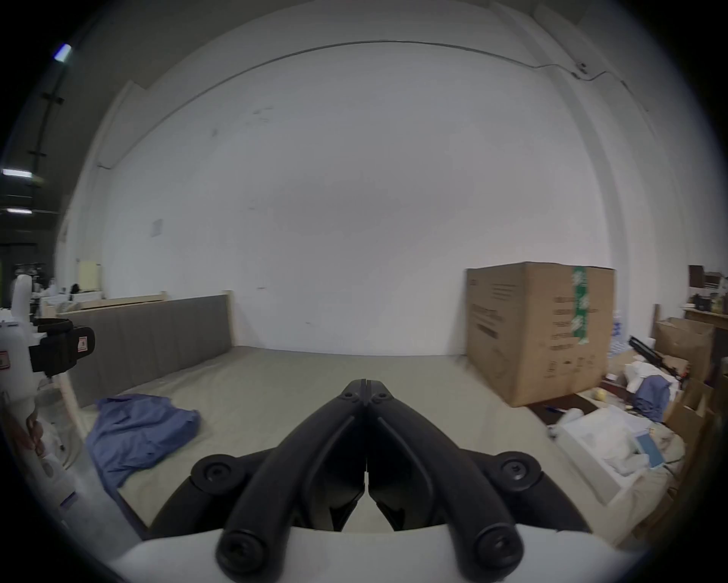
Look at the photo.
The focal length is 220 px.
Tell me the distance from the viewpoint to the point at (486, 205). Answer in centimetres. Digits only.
110.9
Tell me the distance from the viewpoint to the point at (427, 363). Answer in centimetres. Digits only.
105.3
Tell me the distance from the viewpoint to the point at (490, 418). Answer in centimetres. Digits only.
53.2
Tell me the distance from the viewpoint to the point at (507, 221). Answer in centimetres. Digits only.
109.3
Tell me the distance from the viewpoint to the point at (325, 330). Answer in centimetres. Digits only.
127.4
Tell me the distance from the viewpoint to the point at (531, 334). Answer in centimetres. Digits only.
54.8
